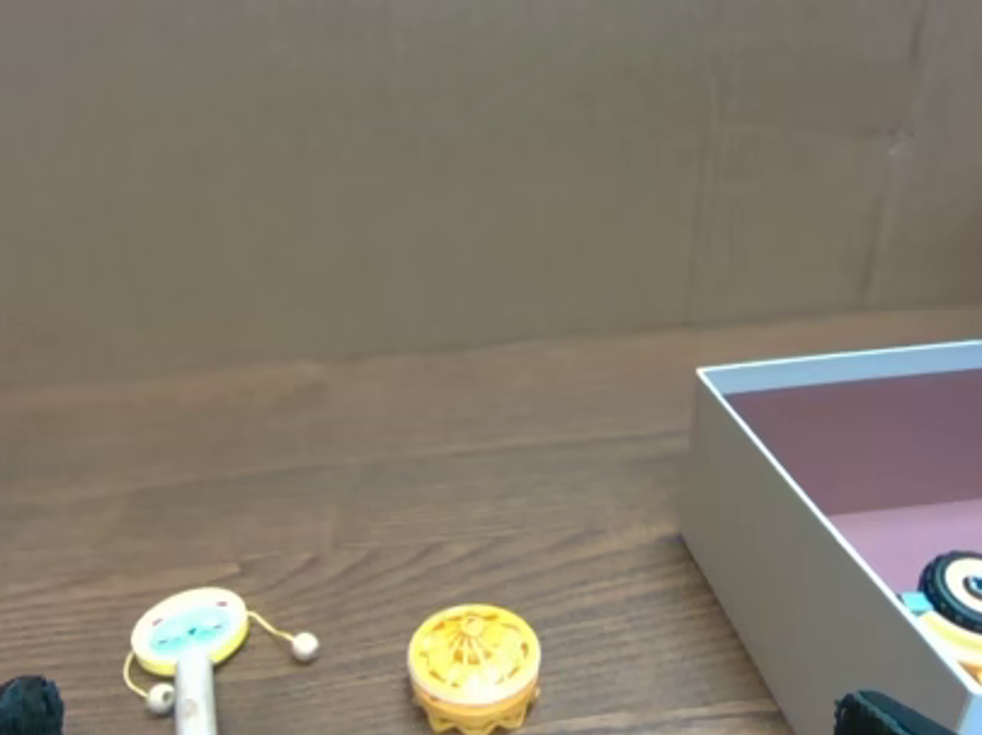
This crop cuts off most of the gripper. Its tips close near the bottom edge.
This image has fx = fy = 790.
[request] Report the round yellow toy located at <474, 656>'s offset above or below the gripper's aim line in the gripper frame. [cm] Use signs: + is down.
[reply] 14
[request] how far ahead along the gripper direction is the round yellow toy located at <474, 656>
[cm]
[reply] 17
